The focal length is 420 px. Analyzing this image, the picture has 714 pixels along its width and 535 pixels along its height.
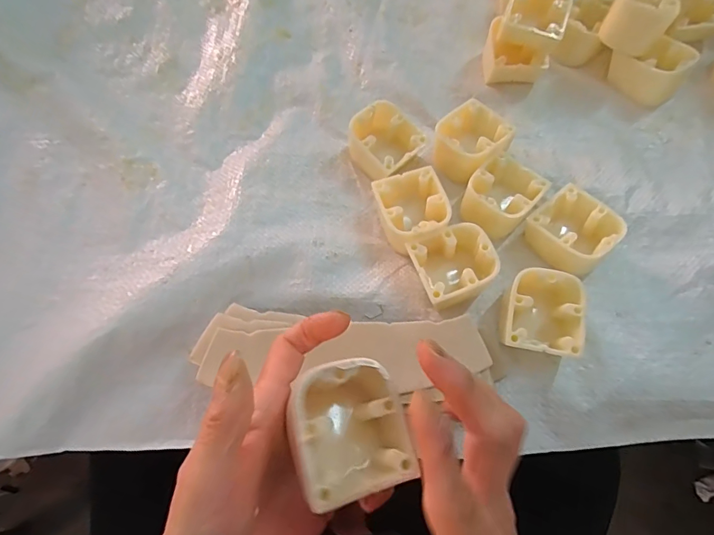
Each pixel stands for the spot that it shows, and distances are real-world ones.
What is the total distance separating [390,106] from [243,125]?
5.36 inches

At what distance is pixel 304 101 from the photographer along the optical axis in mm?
397

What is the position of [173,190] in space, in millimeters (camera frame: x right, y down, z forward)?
(-153, -65, 354)

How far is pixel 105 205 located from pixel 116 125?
84 mm

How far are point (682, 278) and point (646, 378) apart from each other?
85 millimetres

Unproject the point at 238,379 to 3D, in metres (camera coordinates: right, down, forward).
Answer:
(-0.046, 0.043, 0.163)

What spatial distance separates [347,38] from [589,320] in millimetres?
343

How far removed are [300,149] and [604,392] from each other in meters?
0.299

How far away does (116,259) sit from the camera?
1.090ft

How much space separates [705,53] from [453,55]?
247mm

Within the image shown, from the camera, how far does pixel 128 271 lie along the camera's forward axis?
1.052 feet

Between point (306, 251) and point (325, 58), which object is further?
point (325, 58)

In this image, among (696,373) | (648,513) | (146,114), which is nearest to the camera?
(696,373)

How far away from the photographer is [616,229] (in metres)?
0.306

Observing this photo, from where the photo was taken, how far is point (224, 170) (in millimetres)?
365

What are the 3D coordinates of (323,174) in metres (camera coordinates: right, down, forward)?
(-0.028, -0.079, 0.359)

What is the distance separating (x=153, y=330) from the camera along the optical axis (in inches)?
11.72

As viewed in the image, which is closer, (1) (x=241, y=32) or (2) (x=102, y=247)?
(2) (x=102, y=247)

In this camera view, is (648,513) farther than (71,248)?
Yes

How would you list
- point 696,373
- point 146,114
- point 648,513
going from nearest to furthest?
point 696,373, point 146,114, point 648,513

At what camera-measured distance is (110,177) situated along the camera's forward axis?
0.360m

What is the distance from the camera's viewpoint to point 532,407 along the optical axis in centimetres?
29.4

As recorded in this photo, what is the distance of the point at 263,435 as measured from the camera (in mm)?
195
